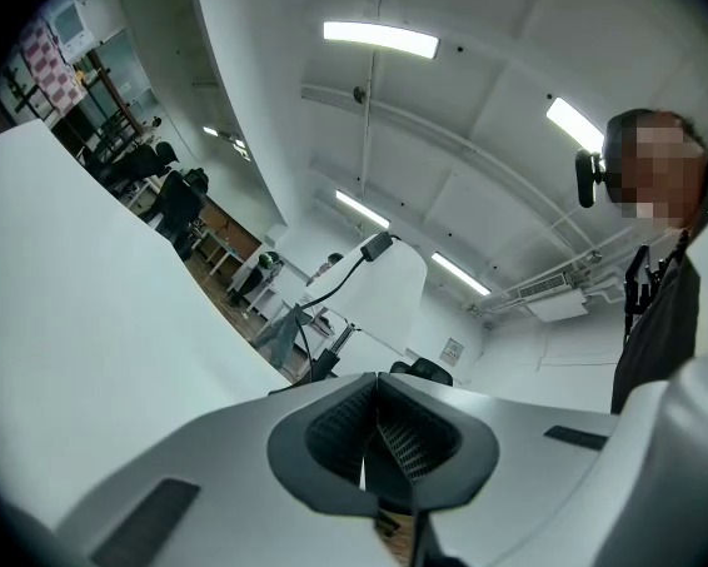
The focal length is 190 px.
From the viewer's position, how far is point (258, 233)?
14.895ft

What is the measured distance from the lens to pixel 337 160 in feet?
11.222

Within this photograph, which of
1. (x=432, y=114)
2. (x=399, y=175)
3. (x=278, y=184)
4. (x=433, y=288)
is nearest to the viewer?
(x=432, y=114)

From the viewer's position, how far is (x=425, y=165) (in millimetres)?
2461

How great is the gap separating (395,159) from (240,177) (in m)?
4.911

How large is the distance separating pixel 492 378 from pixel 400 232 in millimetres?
3712

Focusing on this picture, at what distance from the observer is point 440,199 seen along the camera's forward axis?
2759 mm

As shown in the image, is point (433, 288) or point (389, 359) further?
point (433, 288)

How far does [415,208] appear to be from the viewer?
129.93 inches

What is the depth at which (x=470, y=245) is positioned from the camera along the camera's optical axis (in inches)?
123.34

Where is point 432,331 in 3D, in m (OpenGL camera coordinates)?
(1.810, -1.127, -4.128)

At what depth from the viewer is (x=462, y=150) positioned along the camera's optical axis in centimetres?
191.5

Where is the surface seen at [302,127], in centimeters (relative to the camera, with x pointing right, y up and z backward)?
(-106.2, 298.6, -298.3)

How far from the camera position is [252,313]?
145.66 inches

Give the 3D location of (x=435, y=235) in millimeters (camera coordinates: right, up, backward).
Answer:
(1574, 925, -3385)

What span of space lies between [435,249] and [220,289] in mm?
4313

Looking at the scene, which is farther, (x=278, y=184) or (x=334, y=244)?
(x=334, y=244)

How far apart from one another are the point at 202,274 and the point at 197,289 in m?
3.579

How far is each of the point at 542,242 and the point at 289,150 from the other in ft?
15.605

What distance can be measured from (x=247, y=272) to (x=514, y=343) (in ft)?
20.113

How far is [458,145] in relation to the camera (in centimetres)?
189.1

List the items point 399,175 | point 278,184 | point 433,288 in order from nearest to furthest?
point 399,175, point 278,184, point 433,288

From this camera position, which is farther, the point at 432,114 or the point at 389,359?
the point at 389,359
